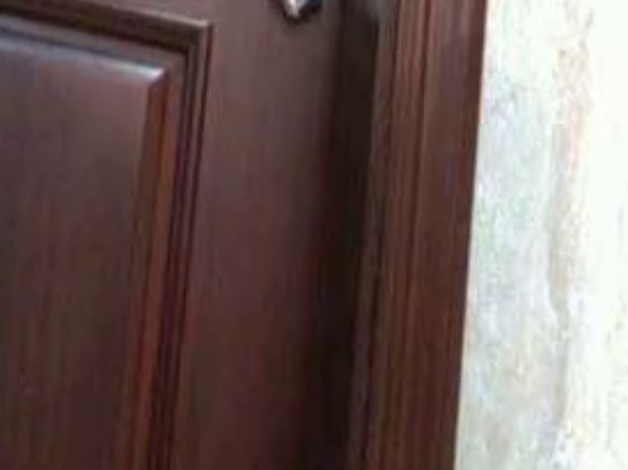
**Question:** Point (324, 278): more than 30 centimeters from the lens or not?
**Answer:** yes

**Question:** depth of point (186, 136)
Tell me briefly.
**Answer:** Point (186, 136) lies at roughly 61 centimeters from the camera.

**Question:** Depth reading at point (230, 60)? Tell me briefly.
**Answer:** Looking through the camera, point (230, 60) is about 63 centimeters away.

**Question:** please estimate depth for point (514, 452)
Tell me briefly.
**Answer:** The distance between the lens and point (514, 452) is 56 centimeters.

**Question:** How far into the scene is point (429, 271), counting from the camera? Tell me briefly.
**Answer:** The range from the camera to point (429, 271) is 54 centimeters.

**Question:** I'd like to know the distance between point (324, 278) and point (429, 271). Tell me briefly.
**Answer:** The 3D distance between point (324, 278) and point (429, 271) comes to 11 centimeters.

